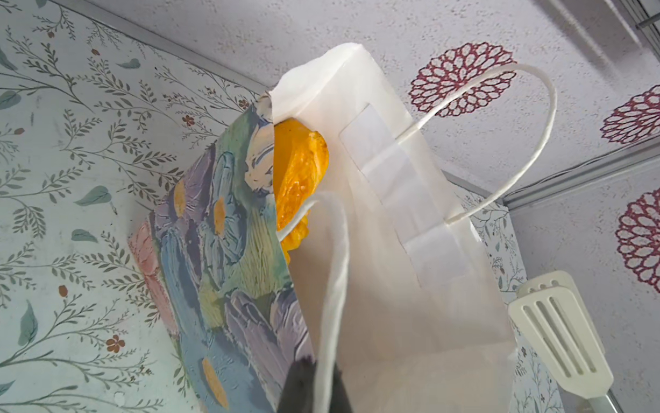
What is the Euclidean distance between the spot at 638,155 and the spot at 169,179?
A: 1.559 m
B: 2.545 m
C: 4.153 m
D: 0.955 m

D

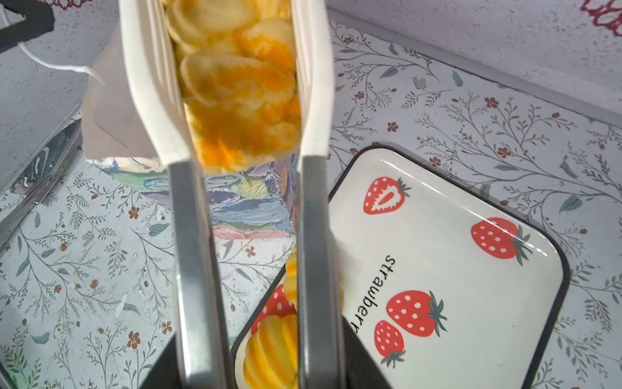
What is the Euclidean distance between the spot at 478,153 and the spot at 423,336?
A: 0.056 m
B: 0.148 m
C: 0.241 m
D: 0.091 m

C

